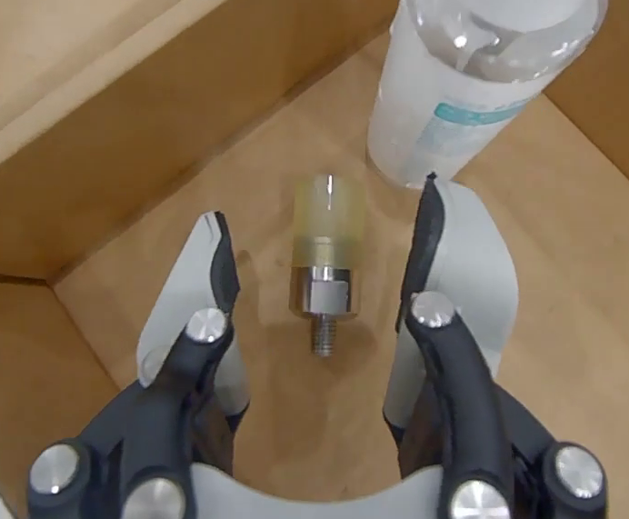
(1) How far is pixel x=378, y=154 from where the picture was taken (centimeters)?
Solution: ~15.6 cm
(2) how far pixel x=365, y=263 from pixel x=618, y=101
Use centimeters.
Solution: ~11.0 cm
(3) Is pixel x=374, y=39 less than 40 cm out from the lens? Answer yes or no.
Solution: yes
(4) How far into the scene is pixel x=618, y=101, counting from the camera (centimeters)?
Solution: ~14.4 cm
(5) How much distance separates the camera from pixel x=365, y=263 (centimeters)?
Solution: ~16.7 cm
